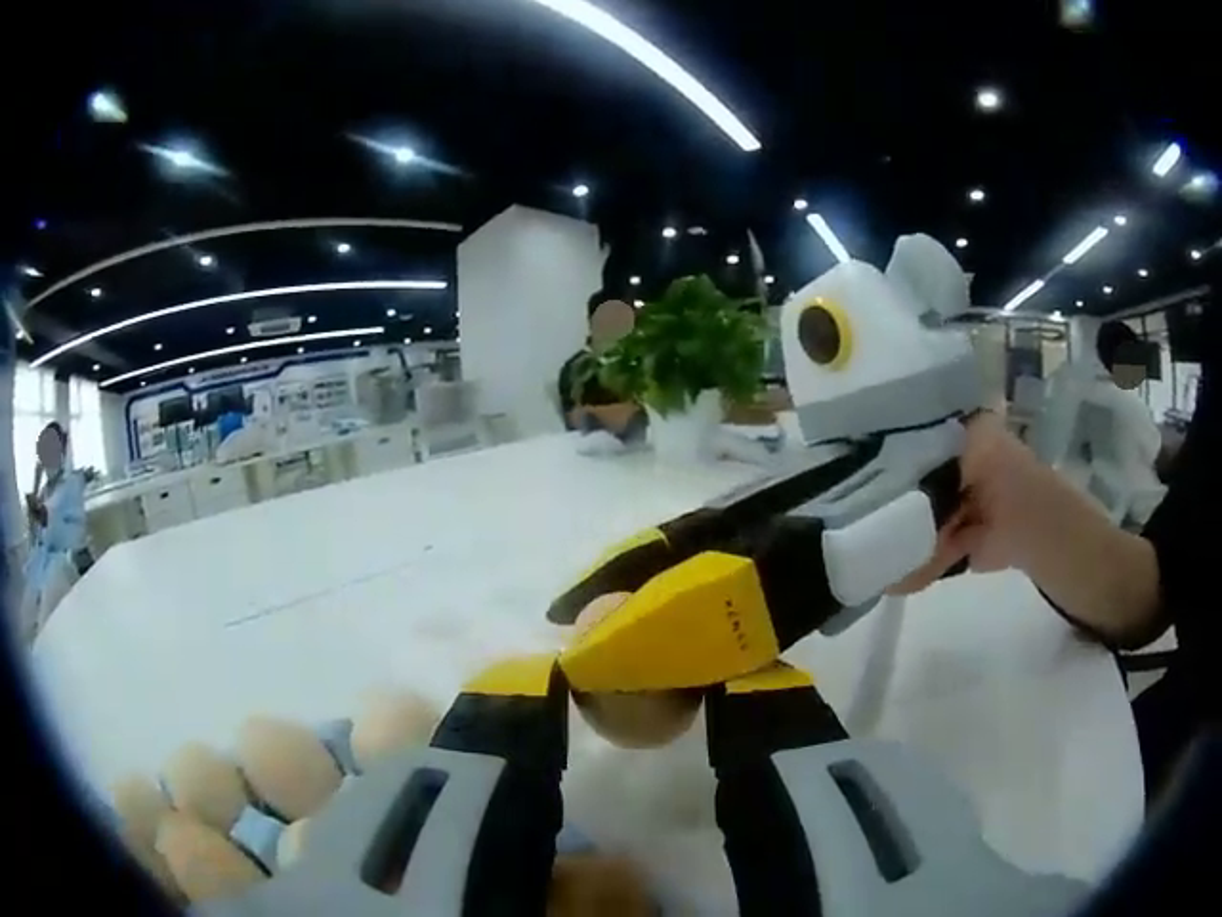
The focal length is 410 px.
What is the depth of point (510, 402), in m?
3.358
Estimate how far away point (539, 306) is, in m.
3.227
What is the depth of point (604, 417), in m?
0.932
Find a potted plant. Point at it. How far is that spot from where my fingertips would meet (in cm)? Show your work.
Where the fingertips would meet: pixel (618, 622), depth ≈ 12.4 cm
Potted plant: pixel (684, 354), depth ≈ 64.4 cm
Ahead = object depth − fingertip depth = 64.4 − 12.4 = 52.0 cm
Right of the fingertips ≈ 9.8 cm
Down from the fingertips ≈ -23.4 cm
Total distance = √(ahead² + right² + down²) = √(52.0² + 9.8² + (-23.4)²) = 57.9 cm
